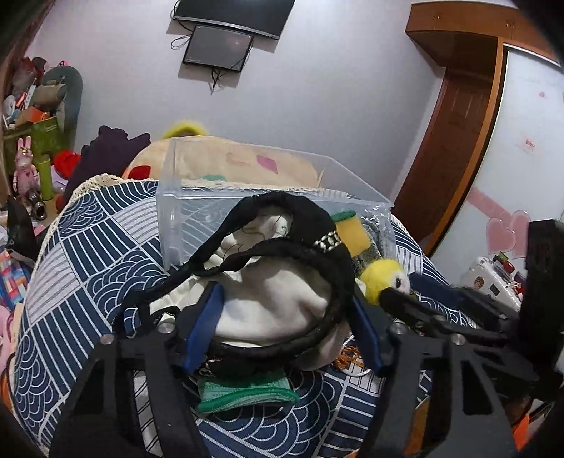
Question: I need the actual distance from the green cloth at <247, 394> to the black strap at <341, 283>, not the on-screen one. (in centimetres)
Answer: I'd say 7.4 centimetres.

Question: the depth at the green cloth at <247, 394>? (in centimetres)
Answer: The depth is 8.7 centimetres.

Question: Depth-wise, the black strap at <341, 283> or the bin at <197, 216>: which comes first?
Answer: The nearer one is the black strap.

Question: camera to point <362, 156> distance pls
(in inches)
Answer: About 73.6 inches.

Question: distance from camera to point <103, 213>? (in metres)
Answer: It's roughly 0.204 metres from the lens.

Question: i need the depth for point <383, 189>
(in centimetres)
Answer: Estimated at 220.2 centimetres.

